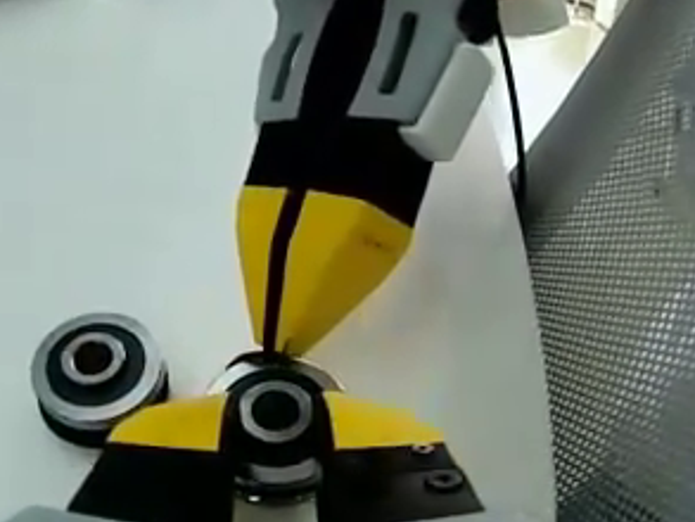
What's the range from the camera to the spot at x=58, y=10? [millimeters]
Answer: From where the picture was taken, the spot at x=58, y=10 is about 483 millimeters away.
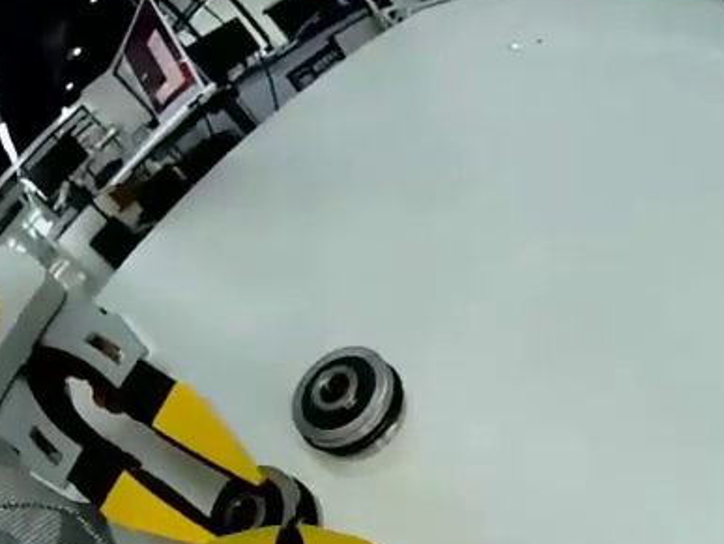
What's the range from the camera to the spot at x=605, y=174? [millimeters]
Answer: From where the picture was taken, the spot at x=605, y=174 is about 185 millimeters away.
